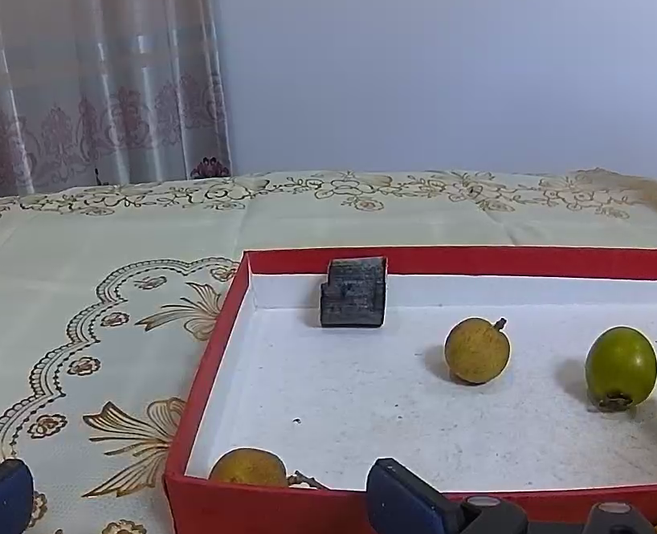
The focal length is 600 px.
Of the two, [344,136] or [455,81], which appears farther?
[344,136]

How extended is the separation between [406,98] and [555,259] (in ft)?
3.009

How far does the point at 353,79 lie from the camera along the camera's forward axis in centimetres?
121.6

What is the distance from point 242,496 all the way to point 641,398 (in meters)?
0.185

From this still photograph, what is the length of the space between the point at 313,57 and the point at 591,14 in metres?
0.584

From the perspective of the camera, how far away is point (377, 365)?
285mm

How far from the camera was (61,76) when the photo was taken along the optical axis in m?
0.940

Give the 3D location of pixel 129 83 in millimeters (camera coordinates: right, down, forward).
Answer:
(-390, -382, 1142)

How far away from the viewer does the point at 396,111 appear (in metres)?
1.212

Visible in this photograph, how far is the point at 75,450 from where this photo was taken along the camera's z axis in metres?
0.227

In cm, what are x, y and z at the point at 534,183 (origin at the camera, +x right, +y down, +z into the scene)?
(22.3, -9.1, 61.5)

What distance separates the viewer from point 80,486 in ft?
0.678

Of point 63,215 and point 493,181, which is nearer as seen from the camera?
point 63,215

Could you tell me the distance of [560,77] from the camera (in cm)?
106.8

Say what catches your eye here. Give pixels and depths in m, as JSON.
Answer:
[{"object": "dark block", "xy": [352, 292], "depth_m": 0.305}, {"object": "red tray", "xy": [463, 260], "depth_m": 0.340}]

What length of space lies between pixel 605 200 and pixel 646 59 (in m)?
0.639

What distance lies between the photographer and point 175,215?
1.668ft

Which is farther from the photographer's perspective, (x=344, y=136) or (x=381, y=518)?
(x=344, y=136)
